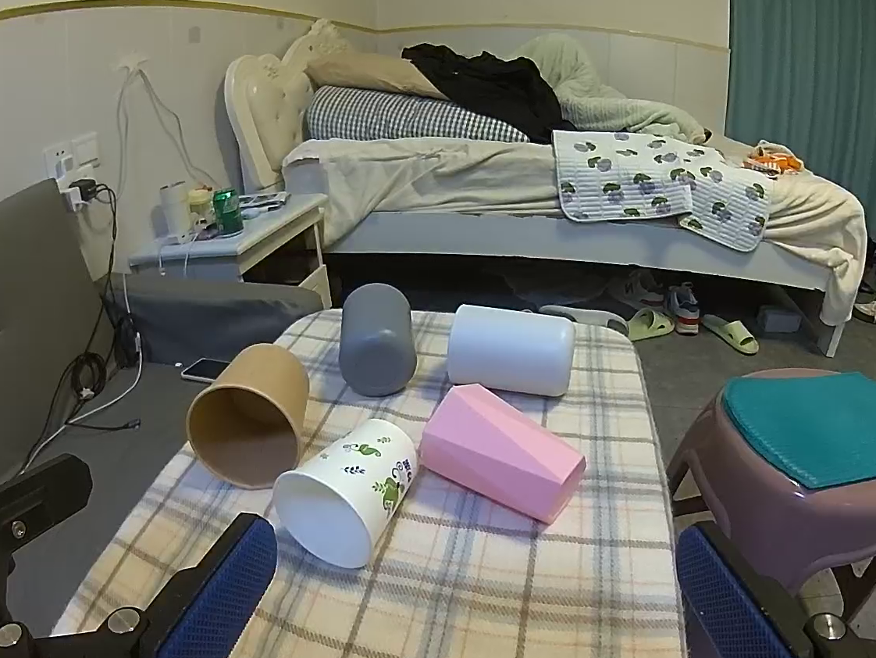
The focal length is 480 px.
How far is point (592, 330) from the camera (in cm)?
53.5
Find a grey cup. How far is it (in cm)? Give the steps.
Position in the image: (375, 341)
Edges: (340, 340), (414, 340)
Span in pixels = 414 - 340 = 74 px
True span ~ 6.5 cm
Distance from the camera = focal length * true span / span in pixels = 480 * 6.5 / 74 = 42.2 cm
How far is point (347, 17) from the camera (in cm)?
192.1
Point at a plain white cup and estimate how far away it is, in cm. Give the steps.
Position in the image: (510, 349)
Edges: (447, 343), (572, 358)
Span in pixels = sqrt((572 - 447)**2 + (358 - 343)**2) = 126 px
True span ~ 10.5 cm
Distance from the camera = focal length * true span / span in pixels = 480 * 10.5 / 126 = 40.0 cm
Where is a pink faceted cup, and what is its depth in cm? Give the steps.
Position in the image: (501, 453)
Edges: (481, 494), (523, 414)
Span in pixels = sqrt((523 - 481)**2 + (494 - 414)**2) = 90 px
True span ~ 5.9 cm
Distance from the camera = focal length * true span / span in pixels = 480 * 5.9 / 90 = 31.5 cm
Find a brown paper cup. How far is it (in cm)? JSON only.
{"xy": [252, 425], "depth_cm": 38.3}
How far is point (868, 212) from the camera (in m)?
2.37
